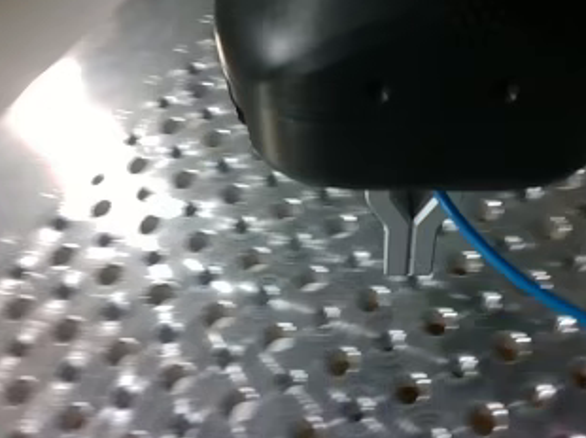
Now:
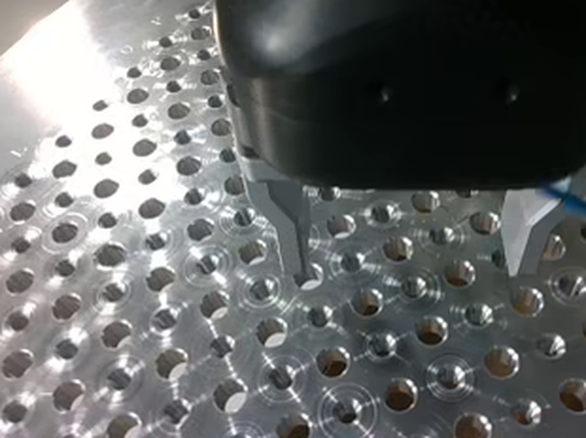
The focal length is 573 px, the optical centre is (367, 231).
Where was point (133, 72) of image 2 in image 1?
[159, 103]
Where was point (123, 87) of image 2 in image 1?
[151, 119]
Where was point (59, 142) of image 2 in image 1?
[92, 181]
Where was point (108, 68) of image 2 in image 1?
[133, 101]
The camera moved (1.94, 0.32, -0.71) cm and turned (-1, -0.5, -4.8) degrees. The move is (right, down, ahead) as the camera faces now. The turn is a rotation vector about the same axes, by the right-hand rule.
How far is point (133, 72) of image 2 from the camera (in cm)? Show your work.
Match in image 1: (159, 103)
Lens distortion: small
With the camera's turn undone = (159, 103) rotated by (1, 0.5, 4.8) degrees = (176, 76)
Parallax in x = 176 - 133 = 43 px
Pixels from centre = 176 - 367 = -191 px
Depth = (focal length · move right - pixels from centre · move ahead) / parallax = (573 · 1.94 - (-191) · (-0.71)) / 43 = (1111.62 - 135.61) / 43 = 976.01 / 43 = 22.7 cm
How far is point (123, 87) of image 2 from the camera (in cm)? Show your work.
Match in image 1: (151, 119)
Lens distortion: small
With the camera's turn undone = (151, 119) rotated by (1, 0.5, 4.8) degrees = (166, 91)
Parallax in x = 166 - 123 = 43 px
Pixels from centre = 166 - 367 = -201 px
Depth = (focal length · move right - pixels from centre · move ahead) / parallax = (573 · 1.94 - (-201) · (-0.71)) / 43 = (1111.62 - 142.71) / 43 = 968.91 / 43 = 22.5 cm
